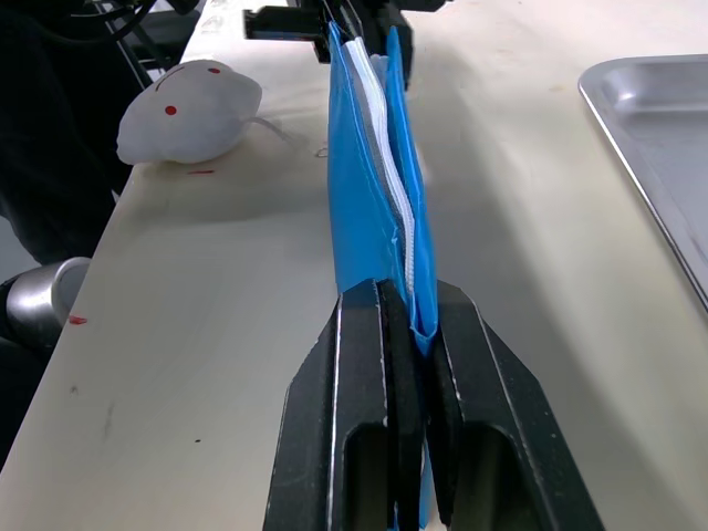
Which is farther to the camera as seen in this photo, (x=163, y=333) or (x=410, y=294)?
(x=163, y=333)

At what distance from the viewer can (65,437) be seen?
5.93 inches

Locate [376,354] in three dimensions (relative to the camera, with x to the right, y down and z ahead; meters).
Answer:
(0.003, 0.014, 0.066)

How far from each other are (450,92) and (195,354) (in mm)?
242

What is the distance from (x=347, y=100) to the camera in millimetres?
134

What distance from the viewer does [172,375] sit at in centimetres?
16.4

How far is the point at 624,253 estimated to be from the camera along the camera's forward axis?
0.19 meters

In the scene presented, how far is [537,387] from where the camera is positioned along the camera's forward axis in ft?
0.21

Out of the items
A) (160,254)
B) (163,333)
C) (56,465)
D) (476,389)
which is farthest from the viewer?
(160,254)

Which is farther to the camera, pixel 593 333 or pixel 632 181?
pixel 632 181

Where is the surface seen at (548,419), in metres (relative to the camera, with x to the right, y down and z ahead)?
(0.027, 0.022, 0.061)

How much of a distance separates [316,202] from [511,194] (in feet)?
0.33

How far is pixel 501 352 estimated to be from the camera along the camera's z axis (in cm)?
6.8

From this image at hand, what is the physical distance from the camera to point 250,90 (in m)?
0.26

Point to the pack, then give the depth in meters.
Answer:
(374,198), 0.106 meters

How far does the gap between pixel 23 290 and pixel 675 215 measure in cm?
42.9

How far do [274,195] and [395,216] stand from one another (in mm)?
156

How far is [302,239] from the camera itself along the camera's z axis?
21.0 cm
